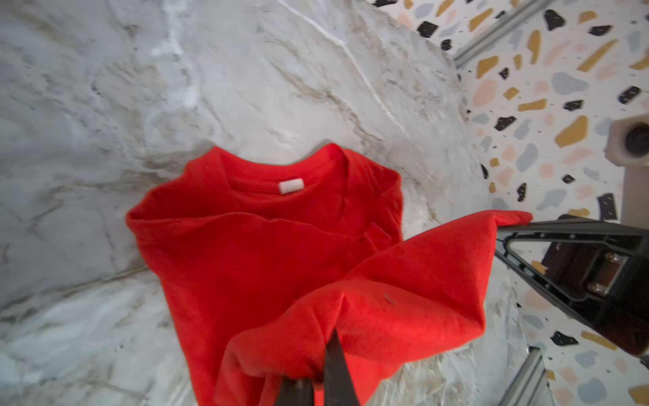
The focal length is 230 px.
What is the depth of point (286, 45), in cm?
27.5
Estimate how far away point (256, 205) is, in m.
0.209
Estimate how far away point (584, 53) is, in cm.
46.5
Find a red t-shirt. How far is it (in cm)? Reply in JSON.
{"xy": [255, 255], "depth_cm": 20.1}
